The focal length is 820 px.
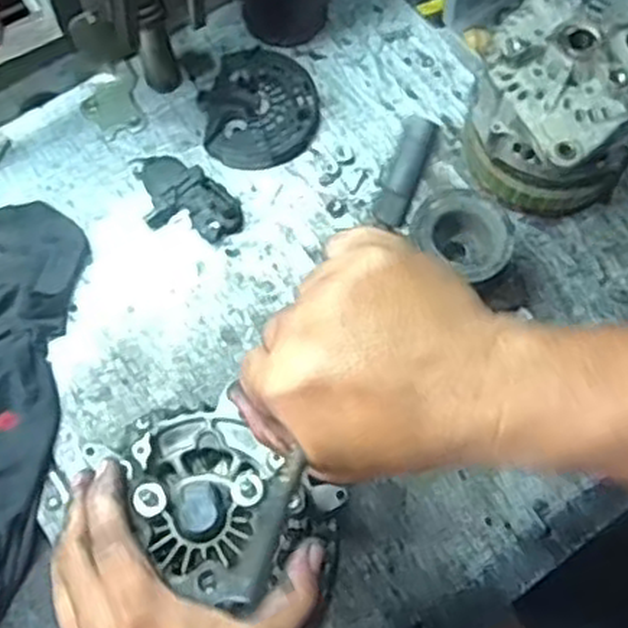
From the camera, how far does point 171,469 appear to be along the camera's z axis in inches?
19.34

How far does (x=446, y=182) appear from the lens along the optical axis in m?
0.73

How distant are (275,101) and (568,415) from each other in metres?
0.49

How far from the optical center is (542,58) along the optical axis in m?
0.61

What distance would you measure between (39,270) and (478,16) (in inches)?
18.72

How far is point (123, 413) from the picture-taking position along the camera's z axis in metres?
0.66

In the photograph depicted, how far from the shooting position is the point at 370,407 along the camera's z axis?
1.112 ft

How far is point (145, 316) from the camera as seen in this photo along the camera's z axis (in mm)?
686

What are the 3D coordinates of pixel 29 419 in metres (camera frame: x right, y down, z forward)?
(-0.221, 0.082, 0.641)

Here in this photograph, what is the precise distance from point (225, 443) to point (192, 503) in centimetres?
5.4

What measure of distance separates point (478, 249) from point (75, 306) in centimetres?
33.7

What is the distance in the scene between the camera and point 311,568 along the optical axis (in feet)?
1.47

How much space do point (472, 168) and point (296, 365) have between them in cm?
44.1

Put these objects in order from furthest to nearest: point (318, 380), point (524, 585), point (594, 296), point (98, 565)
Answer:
point (594, 296), point (524, 585), point (98, 565), point (318, 380)

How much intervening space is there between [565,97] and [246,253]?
0.29 metres

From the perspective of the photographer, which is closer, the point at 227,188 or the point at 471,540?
the point at 471,540

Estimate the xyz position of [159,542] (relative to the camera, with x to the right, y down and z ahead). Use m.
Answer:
(-0.085, 0.125, 0.453)

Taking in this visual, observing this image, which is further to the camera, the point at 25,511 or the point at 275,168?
the point at 275,168

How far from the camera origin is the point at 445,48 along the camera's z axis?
2.547ft

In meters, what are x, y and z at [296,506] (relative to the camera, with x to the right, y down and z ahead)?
(-0.010, 0.109, 0.466)

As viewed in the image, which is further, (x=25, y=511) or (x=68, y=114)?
(x=68, y=114)

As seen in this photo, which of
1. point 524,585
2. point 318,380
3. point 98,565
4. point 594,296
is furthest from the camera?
point 594,296

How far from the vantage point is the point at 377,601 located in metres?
0.61
